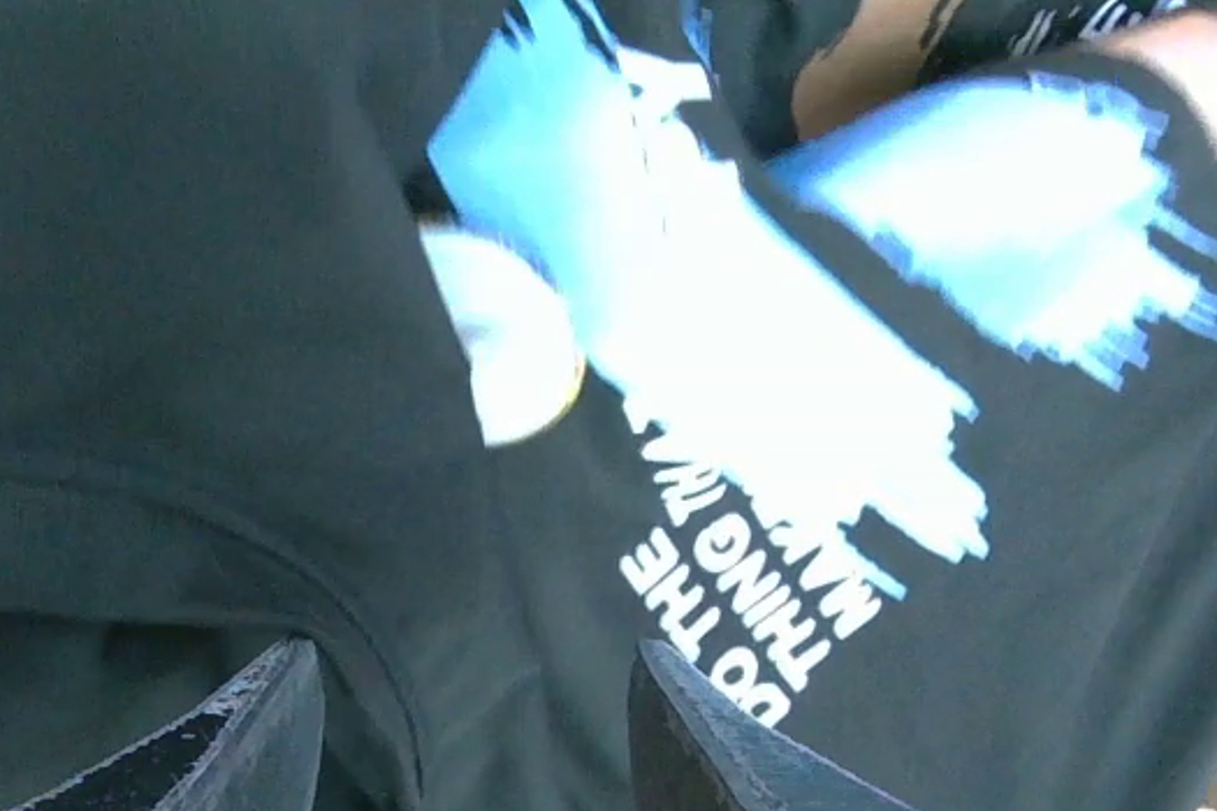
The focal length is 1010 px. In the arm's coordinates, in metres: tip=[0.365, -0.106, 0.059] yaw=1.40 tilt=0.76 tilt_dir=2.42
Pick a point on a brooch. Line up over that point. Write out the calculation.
Brooch: pixel (515, 344)
Where the gripper would land: (413, 607)
Offset right in the picture ≈ 0.019 m
Offset up in the picture ≈ 0.044 m
Picture right, in the arm's axes = (cos(yaw), sin(yaw)) = (cos(1.40), sin(1.40)) = (0.170, 0.985)
Picture up, in the arm's axes = (-sin(yaw), cos(yaw)) = (-0.985, 0.170)
Move = offset right · picture right + offset up · picture up = 0.019 · (0.170, 0.985) + 0.044 · (-0.985, 0.170) = (-0.040, 0.026) m
Target = tip + move = (0.365, -0.106) + (-0.040, 0.026) = (0.325, -0.080) m
Distance to move = √((-0.040)² + 0.026²) = 0.048 m
Lined up to begin with (within 0.02 m)? 0.048 ≥ 0.02, so no
